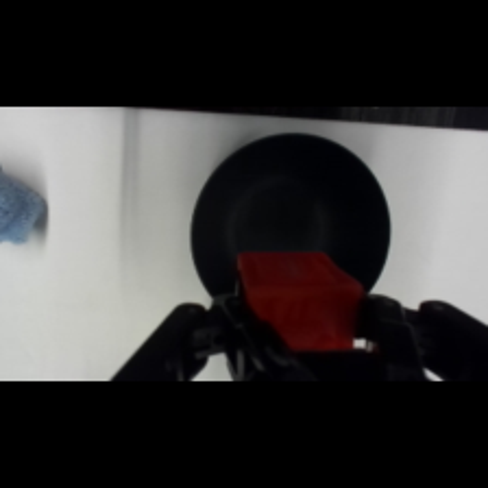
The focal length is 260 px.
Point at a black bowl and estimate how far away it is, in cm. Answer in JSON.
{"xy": [293, 194], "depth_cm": 28.0}
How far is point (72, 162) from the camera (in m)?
0.275
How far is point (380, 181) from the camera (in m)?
0.285
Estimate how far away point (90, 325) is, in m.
0.298
